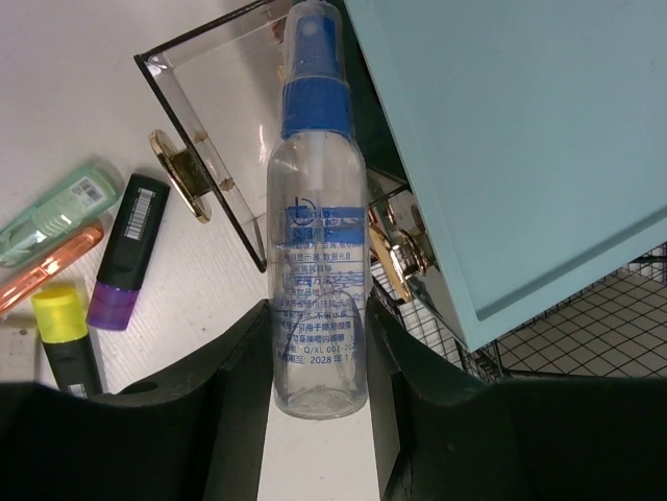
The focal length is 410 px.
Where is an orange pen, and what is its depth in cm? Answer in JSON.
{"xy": [19, 287], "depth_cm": 24.1}
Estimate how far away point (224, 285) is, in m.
0.298
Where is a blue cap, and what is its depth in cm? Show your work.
Location: (316, 93)
Edges: (286, 70), (342, 70)
Size in pixels = 342 − 286 = 56 px
Physical size ≈ 1.8 cm
Depth = focal length × physical size ÷ size in pixels = 410 × 1.8 ÷ 56 = 13.2 cm
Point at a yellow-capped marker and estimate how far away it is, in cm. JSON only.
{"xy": [58, 308], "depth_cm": 25.9}
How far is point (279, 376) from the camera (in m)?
0.127
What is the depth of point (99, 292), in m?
0.262
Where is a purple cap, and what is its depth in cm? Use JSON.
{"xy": [112, 303], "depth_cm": 26.5}
